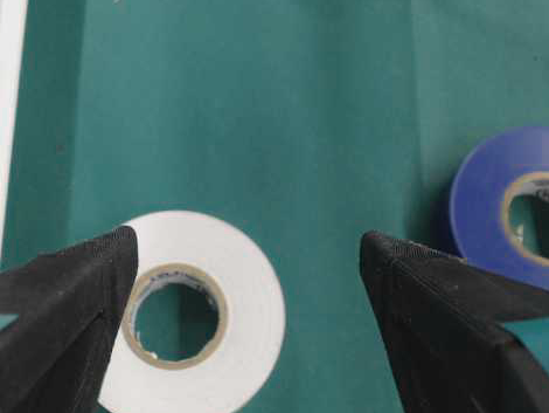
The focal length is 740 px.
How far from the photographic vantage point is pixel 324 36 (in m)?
0.319

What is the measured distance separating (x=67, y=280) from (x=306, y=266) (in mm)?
168

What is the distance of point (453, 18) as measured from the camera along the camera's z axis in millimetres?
328

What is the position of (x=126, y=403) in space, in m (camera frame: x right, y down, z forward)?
(-0.048, 0.064, 0.239)

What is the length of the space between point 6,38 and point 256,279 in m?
0.119

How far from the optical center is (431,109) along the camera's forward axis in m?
0.311

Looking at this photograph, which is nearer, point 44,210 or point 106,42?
point 44,210

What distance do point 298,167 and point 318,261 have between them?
3.9 centimetres

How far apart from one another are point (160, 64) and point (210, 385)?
0.446 feet

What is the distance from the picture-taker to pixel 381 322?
0.523 feet

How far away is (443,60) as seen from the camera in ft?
1.051

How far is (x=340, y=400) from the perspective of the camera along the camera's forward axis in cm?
26.6

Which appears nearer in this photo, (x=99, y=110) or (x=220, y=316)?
(x=220, y=316)

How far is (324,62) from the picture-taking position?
12.38 inches

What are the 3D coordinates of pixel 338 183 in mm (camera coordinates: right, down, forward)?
(25, -9, 296)

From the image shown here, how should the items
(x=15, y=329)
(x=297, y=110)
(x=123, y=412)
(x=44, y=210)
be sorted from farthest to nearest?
(x=297, y=110), (x=44, y=210), (x=123, y=412), (x=15, y=329)

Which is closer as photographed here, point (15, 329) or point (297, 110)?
point (15, 329)

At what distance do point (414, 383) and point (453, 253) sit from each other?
14.4cm

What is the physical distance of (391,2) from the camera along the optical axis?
32.8cm

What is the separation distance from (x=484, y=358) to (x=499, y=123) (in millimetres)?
227

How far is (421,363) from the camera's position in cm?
13.4

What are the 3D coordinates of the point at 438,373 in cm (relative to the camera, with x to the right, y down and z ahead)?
(2.9, 2.9, 13.2)

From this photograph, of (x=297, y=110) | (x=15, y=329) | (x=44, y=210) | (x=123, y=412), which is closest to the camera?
(x=15, y=329)
